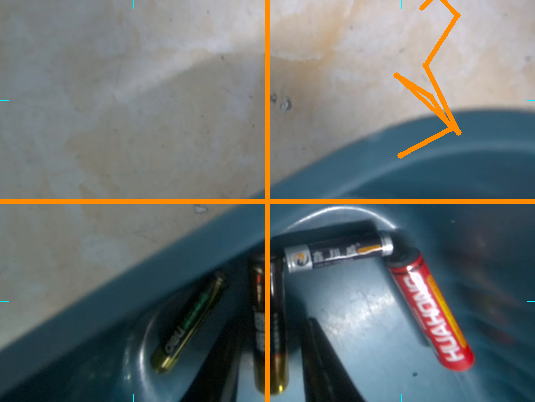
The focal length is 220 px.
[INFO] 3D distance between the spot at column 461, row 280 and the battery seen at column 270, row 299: 76 mm
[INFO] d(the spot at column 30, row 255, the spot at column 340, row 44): 155 mm
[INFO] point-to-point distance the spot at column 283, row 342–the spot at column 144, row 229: 72 mm
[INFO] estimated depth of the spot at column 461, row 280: 85 mm
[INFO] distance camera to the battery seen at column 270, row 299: 87 mm
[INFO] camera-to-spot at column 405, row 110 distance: 93 mm
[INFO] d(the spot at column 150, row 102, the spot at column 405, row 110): 107 mm
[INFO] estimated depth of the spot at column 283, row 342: 90 mm
